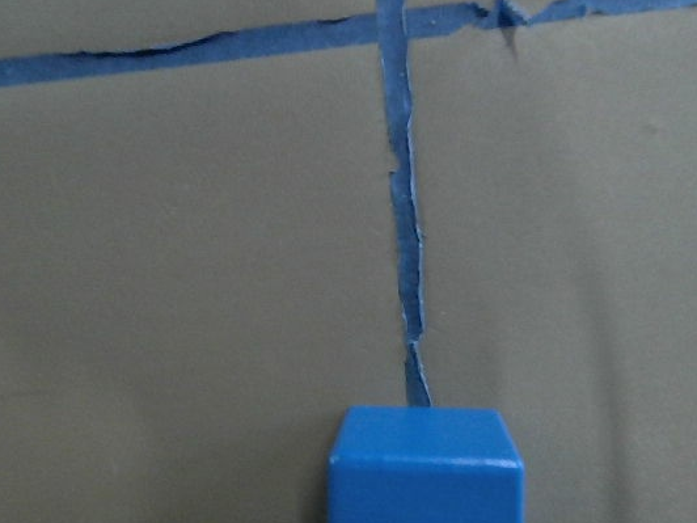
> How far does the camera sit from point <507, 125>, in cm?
About 19.9 centimetres from the camera.
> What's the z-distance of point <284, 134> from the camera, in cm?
Approximately 20.6 centimetres.
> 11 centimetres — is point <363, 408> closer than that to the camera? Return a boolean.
False
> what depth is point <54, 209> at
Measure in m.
I'd say 0.215 metres.
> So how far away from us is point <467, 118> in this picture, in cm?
20.0 centimetres from the camera.
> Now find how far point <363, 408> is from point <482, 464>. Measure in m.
Close to 0.058 metres.
